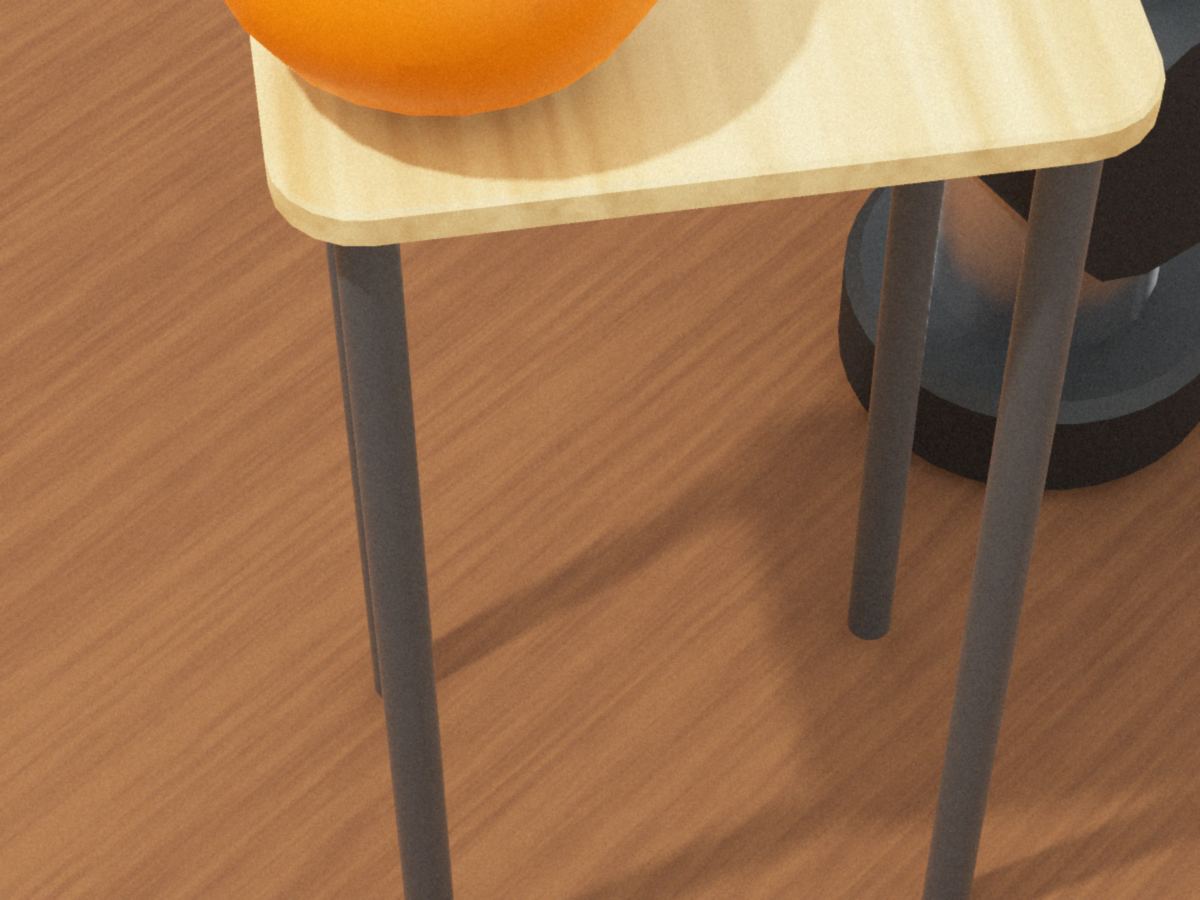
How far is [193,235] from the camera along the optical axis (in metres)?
0.839

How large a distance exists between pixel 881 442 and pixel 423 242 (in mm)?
191

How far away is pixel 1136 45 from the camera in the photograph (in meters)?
0.501

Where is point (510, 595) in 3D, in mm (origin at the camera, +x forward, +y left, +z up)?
(763, 22, -37)

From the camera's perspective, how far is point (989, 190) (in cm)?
73.3

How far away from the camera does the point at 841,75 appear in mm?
497

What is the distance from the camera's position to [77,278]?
2.721 feet

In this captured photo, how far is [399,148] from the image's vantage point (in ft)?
1.597

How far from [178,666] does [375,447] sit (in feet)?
0.768

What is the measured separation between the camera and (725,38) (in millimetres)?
502

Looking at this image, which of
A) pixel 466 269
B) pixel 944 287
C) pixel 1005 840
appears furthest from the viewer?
pixel 466 269

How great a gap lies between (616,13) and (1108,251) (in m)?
0.277

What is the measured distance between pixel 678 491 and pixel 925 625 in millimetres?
74

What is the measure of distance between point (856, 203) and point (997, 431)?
28.9 centimetres

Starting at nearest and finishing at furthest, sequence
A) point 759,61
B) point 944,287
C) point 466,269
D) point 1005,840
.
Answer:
point 759,61, point 1005,840, point 944,287, point 466,269

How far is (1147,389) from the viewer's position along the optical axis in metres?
0.760

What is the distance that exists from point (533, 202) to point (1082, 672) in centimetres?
31.1

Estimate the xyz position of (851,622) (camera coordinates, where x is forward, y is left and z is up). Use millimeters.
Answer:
(753, -62, -43)

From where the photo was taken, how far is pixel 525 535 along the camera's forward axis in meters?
0.775

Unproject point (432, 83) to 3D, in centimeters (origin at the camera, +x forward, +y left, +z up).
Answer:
(45.8, 2.5, 5.5)

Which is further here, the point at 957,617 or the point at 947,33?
the point at 957,617
